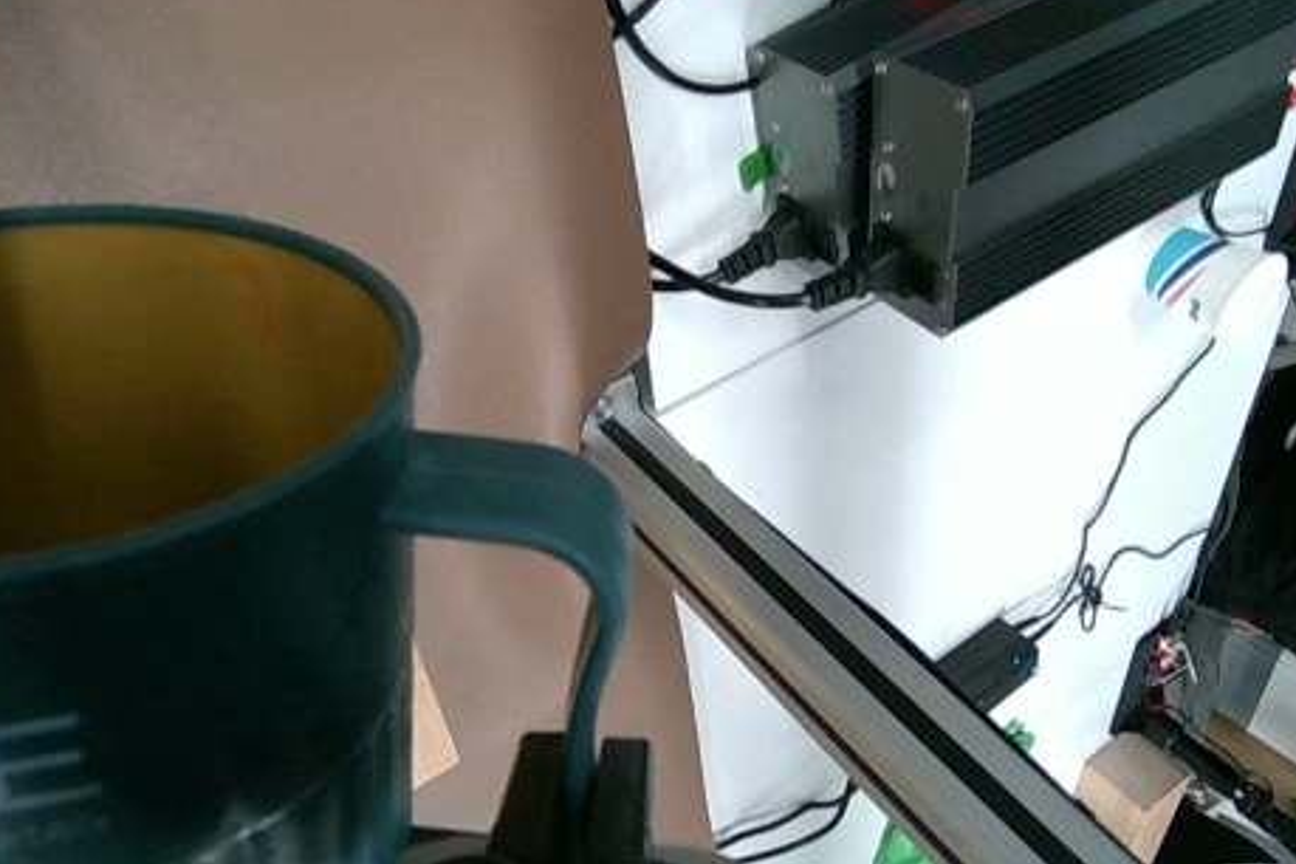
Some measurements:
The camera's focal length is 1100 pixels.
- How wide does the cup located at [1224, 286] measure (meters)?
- About 0.060 meters.
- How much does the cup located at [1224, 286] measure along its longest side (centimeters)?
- About 9.1 centimeters.
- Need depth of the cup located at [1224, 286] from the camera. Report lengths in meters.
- About 0.735 meters.
